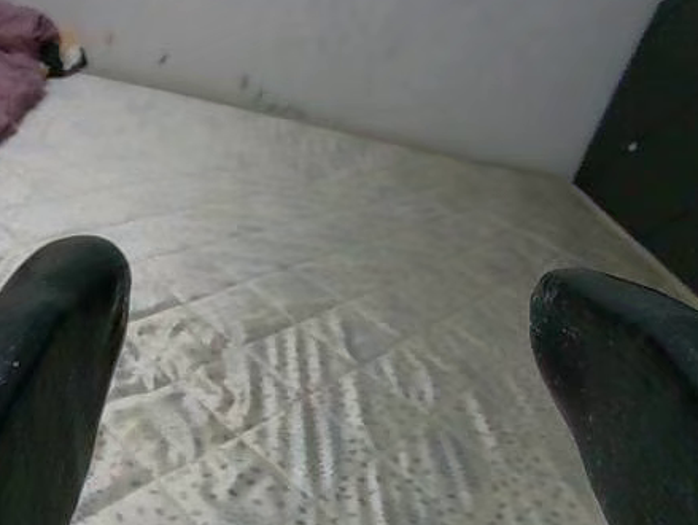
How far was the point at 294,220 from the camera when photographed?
1.000 meters

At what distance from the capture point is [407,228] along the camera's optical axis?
3.618 ft

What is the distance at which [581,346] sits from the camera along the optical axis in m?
0.092

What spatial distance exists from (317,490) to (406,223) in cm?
62.6

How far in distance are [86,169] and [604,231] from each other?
40.31 inches

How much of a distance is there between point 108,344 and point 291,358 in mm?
628

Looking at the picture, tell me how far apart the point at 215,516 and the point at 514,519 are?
0.918ft

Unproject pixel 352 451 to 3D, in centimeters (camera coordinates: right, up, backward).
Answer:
(0.1, -18.0, -62.3)

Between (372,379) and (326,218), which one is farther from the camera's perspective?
(326,218)

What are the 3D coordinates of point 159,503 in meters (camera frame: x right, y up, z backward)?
(-0.152, -0.193, -0.506)

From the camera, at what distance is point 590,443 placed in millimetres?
92

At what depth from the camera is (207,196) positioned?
3.214 feet

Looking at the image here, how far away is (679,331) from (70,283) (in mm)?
74

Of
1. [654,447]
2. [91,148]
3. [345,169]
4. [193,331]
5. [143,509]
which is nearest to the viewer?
[654,447]

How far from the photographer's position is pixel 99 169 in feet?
3.120

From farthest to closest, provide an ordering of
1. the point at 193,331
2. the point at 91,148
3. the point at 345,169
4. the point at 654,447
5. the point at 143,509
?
the point at 345,169 → the point at 91,148 → the point at 193,331 → the point at 143,509 → the point at 654,447

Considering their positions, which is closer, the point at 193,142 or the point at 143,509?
the point at 143,509

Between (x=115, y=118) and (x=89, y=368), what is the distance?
115.9cm

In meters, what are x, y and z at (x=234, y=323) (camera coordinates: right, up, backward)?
(-0.133, -0.070, -0.734)

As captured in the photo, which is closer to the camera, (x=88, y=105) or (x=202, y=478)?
(x=202, y=478)

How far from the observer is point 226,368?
667 millimetres

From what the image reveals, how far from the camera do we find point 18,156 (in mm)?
911

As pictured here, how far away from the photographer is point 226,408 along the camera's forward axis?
619mm
